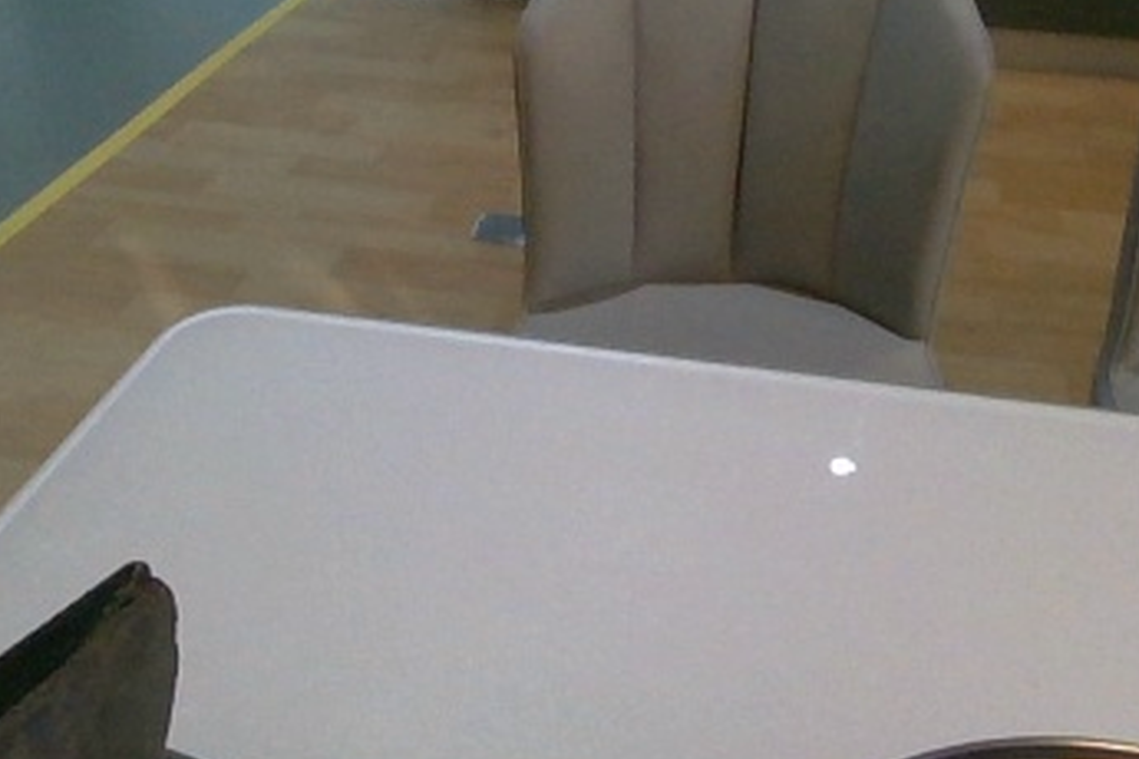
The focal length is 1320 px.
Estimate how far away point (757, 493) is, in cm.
71.7
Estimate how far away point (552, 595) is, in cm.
64.7
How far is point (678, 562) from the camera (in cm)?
67.0
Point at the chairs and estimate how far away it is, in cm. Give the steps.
Position in the image: (744, 97)
Opposite edges: (515, 74), (977, 130)
Apparent size = √((977 - 515)² + (130 - 74)²) = 465 px
Actual size ≈ 46.2 cm
Distance from the camera = focal length · actual size / apparent size = 1320 · 46.2 / 465 = 131.1 cm
